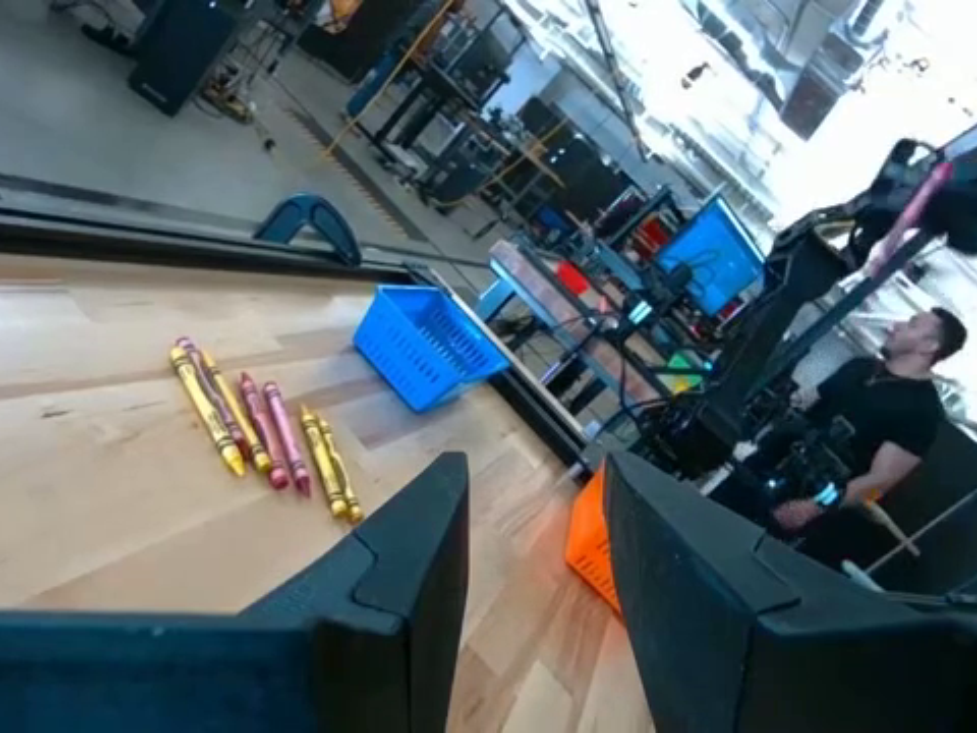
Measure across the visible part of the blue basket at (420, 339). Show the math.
Real size: about 10.9 cm
Edges: (377, 292), (464, 389)
Apparent size = sqrt((464 - 377)^2 + (389 - 292)^2) = 130 px
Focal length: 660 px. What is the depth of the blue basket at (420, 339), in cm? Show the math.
Distance = focal length * real size / apparent size = 660 * 10.9 / 130 = 55.3 cm
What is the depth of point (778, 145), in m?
4.08
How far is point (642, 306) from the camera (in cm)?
205.6
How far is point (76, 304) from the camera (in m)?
0.36
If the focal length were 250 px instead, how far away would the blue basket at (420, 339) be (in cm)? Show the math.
Distance = focal length * real size / apparent size = 250 * 10.9 / 130 = 21.0 cm
